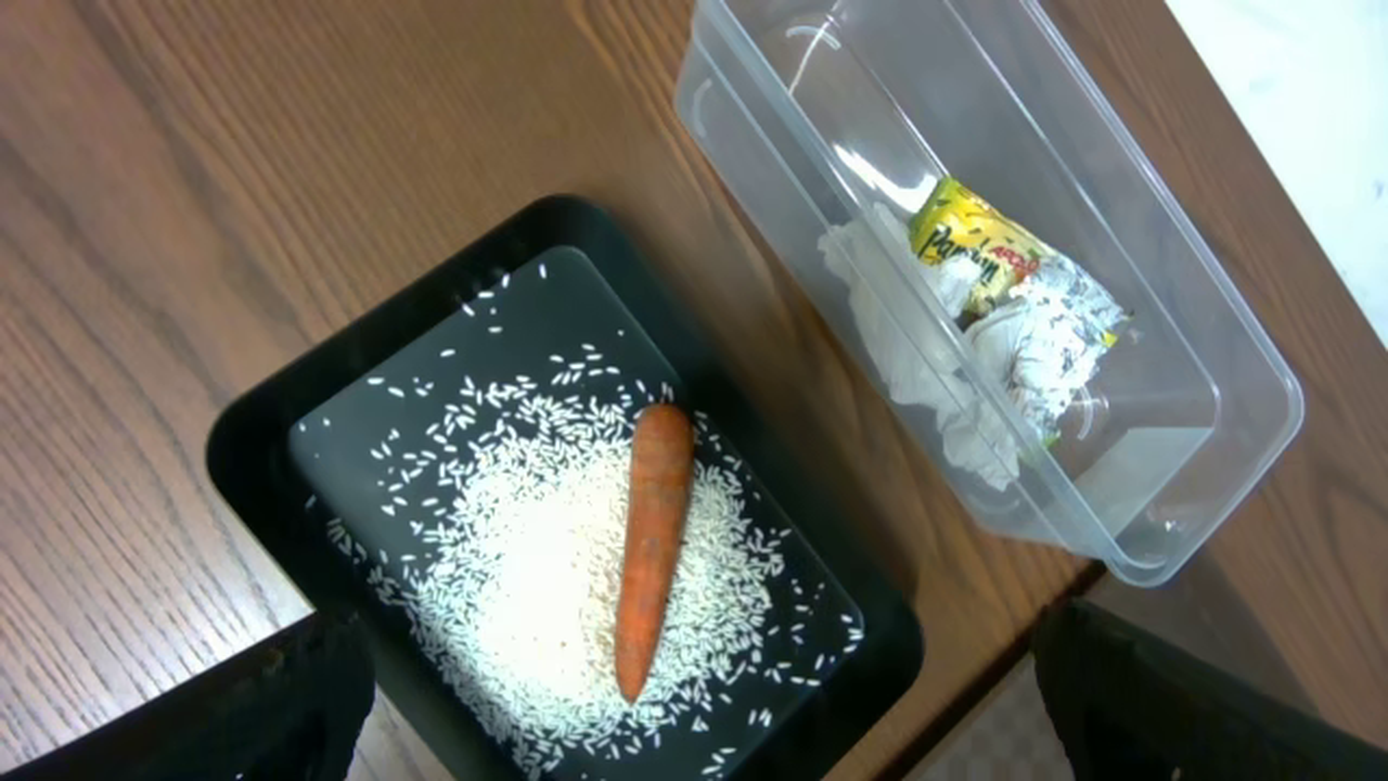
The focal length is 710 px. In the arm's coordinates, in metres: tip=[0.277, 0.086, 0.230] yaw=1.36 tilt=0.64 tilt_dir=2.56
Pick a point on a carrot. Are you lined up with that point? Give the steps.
Carrot: pixel (651, 543)
Going straight down, the gripper lands at: (558, 529)
Gap right in the image ≈ 0.039 m
Gap up in the image ≈ -0.005 m
Image right, in the arm's axes = (cos(yaw), sin(yaw)) = (cos(1.36), sin(1.36)) = (0.209, 0.978)
Image up, in the arm's axes = (-sin(yaw), cos(yaw)) = (-0.978, 0.209)
Move = gap right × image right + gap up × image up = 0.039 × (0.209, 0.978) + (-0.005) × (-0.978, 0.209) = (0.013, 0.037) m
Target = tip + move = (0.277, 0.086) + (0.013, 0.037) = (0.290, 0.123) m
Distance to move = √(0.013² + 0.037²) = 0.039 m
Lined up (within 0.02 m)? 0.039 ≥ 0.02, so no
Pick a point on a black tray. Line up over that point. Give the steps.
Black tray: pixel (272, 434)
Going straight down, the gripper lands at: (558, 529)
Gap right in the image ≈ -0.121 m
Gap up in the image ≈ 0.039 m
Image right, in the arm's axes = (cos(yaw), sin(yaw)) = (cos(1.36), sin(1.36)) = (0.209, 0.978)
Image up, in the arm's axes = (-sin(yaw), cos(yaw)) = (-0.978, 0.209)
Move = gap right × image right + gap up × image up = -0.121 × (0.209, 0.978) + 0.039 × (-0.978, 0.209) = (-0.063, -0.110) m
Target = tip + move = (0.277, 0.086) + (-0.063, -0.110) = (0.214, -0.024) m
Distance to move = √((-0.063)² + (-0.110)²) = 0.127 m
Lined up to begin with (within 0.02 m)? 0.127 ≥ 0.02, so no
